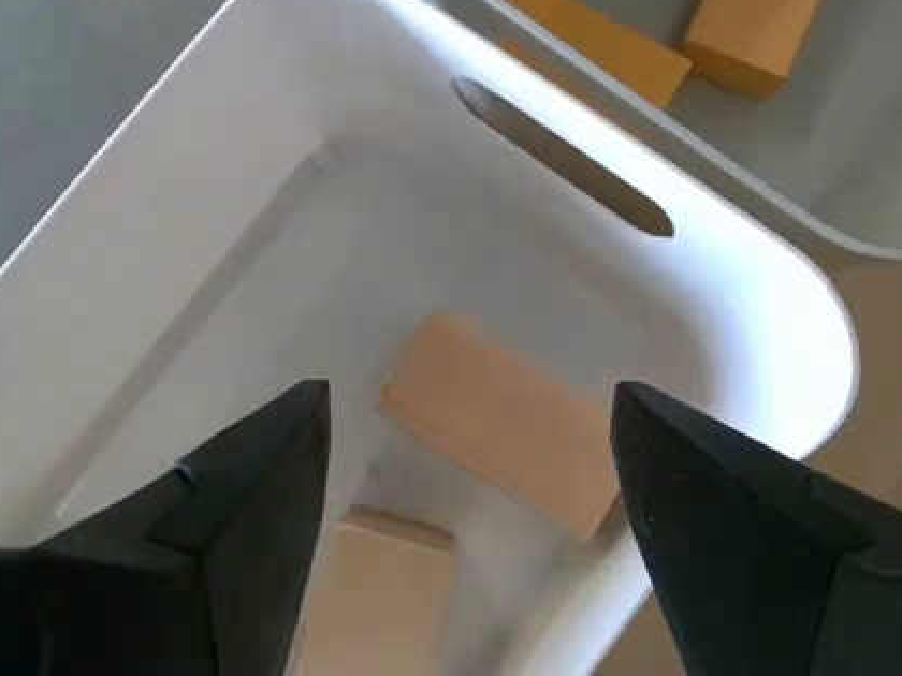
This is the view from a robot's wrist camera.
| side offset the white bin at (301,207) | 4.6cm left. |
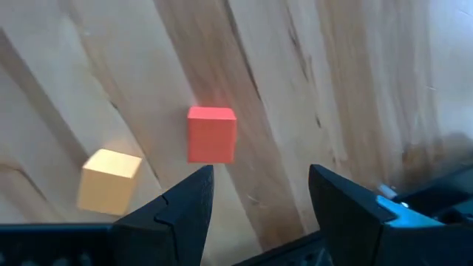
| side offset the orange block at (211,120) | 2.8cm left. |
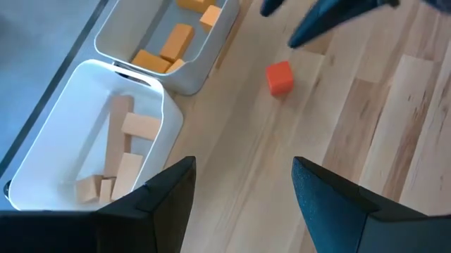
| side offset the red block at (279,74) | 5.5cm right. |
